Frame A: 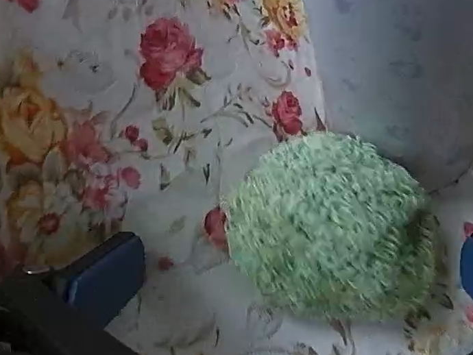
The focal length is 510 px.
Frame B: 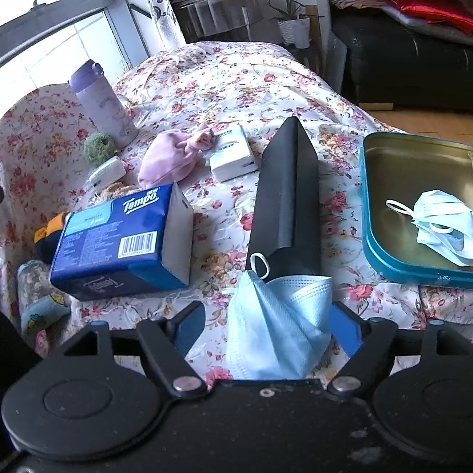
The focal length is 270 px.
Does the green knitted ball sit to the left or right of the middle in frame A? right
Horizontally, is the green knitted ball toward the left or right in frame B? left
